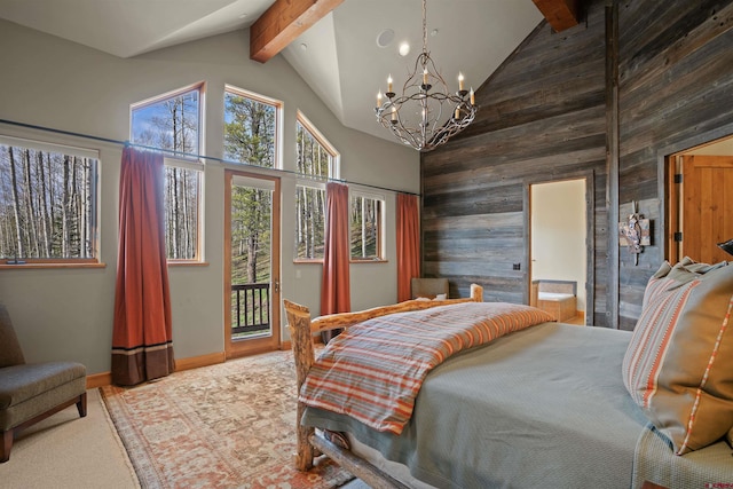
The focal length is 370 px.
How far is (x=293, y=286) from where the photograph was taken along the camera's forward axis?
4.77 metres

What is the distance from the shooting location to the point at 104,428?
2.57 meters

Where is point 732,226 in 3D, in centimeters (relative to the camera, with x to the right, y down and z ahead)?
(333, -17, 334)

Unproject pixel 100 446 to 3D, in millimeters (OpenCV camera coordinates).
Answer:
(-1702, 1288, 2344)

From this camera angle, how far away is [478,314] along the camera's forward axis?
7.05 feet

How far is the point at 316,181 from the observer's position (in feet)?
16.6

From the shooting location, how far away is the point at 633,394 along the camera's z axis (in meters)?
1.12

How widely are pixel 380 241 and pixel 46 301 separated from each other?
4.15m

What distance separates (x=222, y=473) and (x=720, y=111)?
164 inches

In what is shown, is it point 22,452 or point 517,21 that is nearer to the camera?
point 22,452

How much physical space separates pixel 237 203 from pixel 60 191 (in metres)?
1.64

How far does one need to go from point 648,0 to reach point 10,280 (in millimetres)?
6210

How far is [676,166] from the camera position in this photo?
3350 millimetres

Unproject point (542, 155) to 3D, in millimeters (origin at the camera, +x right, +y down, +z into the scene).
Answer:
(2391, -1215, 4988)

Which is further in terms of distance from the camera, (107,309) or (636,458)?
(107,309)

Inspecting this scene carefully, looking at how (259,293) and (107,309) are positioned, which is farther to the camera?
(259,293)

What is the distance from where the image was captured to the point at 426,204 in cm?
640

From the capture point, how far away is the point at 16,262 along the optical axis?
3.01m

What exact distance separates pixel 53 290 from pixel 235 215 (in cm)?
182

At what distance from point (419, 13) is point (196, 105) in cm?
278

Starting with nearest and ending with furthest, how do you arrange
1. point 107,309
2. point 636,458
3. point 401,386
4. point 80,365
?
point 636,458 → point 401,386 → point 80,365 → point 107,309

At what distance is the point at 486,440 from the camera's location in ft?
4.07

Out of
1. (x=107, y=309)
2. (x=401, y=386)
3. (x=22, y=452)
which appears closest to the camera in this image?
(x=401, y=386)
